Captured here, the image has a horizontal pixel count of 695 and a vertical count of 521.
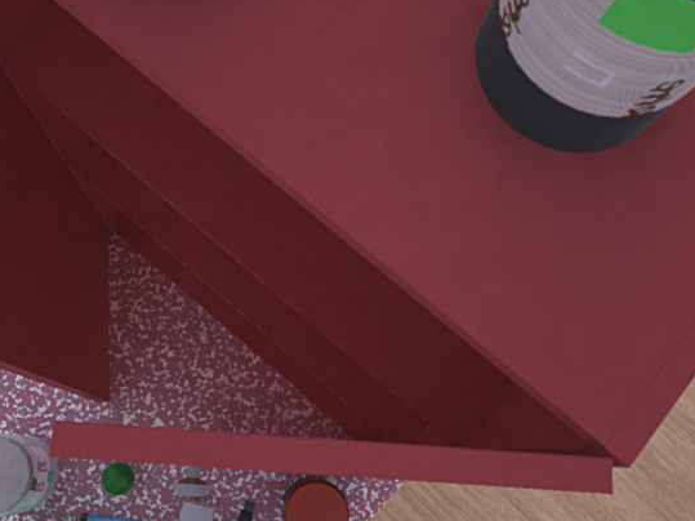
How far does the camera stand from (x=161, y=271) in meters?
1.048

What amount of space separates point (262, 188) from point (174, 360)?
1.641ft

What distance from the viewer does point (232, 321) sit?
1.043 meters

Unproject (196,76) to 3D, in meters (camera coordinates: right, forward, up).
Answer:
(-0.066, 0.359, 0.080)

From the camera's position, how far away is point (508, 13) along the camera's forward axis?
0.325 meters

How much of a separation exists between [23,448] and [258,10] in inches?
26.80

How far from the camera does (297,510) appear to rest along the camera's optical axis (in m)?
0.905

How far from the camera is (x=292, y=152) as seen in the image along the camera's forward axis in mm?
355

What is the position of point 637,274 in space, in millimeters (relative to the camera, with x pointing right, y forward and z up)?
(122, 358, -6)

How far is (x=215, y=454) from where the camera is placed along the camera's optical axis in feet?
1.060

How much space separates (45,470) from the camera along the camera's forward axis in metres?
0.923

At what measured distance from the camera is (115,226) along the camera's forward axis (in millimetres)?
1056

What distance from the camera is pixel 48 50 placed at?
1.980 feet

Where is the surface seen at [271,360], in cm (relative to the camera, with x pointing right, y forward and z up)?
(-9.6, 103.7, -12.5)

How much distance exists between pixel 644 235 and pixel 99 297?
29.63 inches
